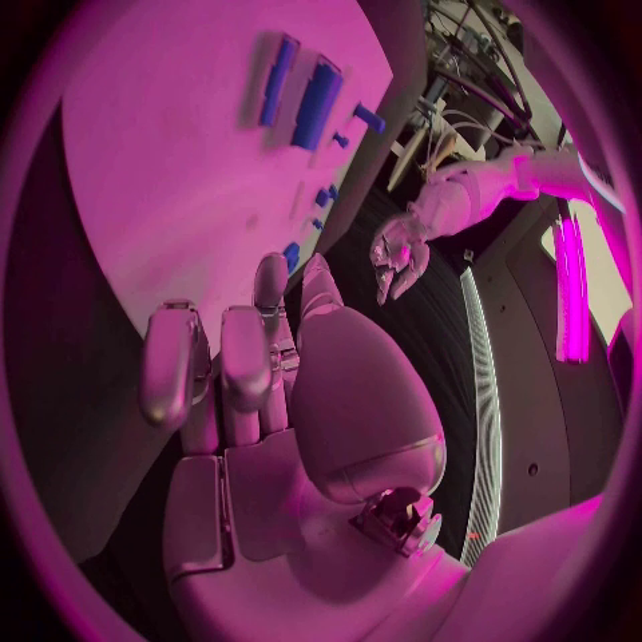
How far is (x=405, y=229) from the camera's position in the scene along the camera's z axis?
34.7 cm

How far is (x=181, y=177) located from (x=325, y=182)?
0.771 feet

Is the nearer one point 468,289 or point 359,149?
point 359,149

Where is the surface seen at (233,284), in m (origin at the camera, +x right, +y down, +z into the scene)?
(-0.109, -0.037, 0.222)

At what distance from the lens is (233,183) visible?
0.402 feet

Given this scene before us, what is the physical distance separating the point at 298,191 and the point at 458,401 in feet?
5.109

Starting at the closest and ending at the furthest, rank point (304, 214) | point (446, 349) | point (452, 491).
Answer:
point (304, 214), point (452, 491), point (446, 349)

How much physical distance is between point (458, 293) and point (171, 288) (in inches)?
114.70

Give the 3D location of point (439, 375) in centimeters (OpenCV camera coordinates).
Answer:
(89.2, 32.3, 110.4)

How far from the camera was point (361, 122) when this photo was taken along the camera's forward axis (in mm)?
213

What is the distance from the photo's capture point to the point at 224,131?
8.3 centimetres

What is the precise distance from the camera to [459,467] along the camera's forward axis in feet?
2.657

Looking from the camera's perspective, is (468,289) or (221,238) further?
(468,289)

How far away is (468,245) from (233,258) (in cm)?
343.3

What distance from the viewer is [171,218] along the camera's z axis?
0.090 metres

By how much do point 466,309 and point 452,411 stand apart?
1669 millimetres

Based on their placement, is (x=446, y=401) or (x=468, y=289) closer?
(x=446, y=401)

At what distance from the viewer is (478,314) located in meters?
1.851

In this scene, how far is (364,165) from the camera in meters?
0.400

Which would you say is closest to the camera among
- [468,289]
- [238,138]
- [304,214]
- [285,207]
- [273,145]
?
[238,138]

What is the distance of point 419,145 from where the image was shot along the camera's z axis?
1082 mm

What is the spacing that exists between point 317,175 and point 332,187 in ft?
0.178

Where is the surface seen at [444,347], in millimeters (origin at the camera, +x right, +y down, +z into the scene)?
(1089, 187, 1293)
